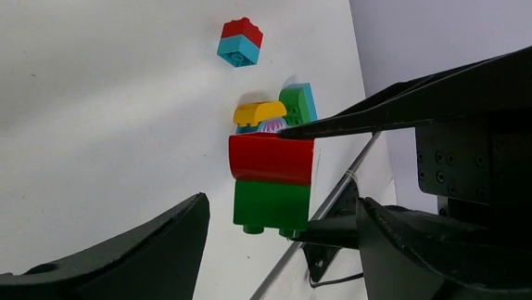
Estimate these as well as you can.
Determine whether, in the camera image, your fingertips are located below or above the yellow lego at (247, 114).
below
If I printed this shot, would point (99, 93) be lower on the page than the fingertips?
no
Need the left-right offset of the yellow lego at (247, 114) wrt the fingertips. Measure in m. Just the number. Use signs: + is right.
-0.050
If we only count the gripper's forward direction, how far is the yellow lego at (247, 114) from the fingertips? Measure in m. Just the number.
0.214
